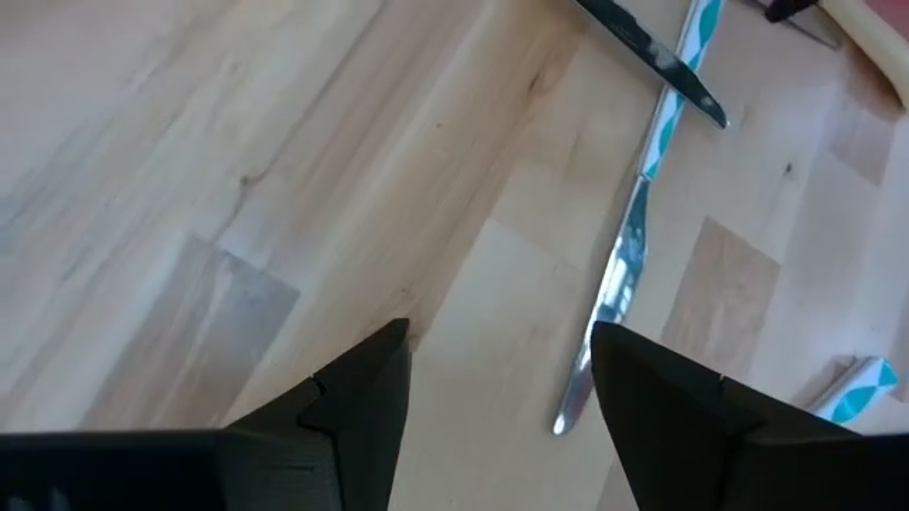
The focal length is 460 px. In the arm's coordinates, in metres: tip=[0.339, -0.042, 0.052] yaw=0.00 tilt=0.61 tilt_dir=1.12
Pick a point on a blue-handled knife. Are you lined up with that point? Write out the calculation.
Blue-handled knife: pixel (625, 270)
Spot straight below the gripper: (442, 344)
Offset right in the image: about 0.076 m
Offset up in the image: about 0.029 m
Image right, in the arm's axes = (cos(yaw), sin(yaw)) = (cos(0.00), sin(0.00)) = (1.000, 0.000)
Image up, in the arm's axes = (-sin(yaw), cos(yaw)) = (0.000, 1.000)
Move = offset right * image right + offset up * image up = 0.076 * (1.000, 0.000) + 0.029 * (0.000, 1.000) = (0.076, 0.029) m
New position = tip + move = (0.339, -0.042) + (0.076, 0.029) = (0.415, -0.013) m
Distance to move = sqrt(0.076^2 + 0.029^2) = 0.081 m
Lined up (within 0.02 m)? 0.081 >= 0.02, so no
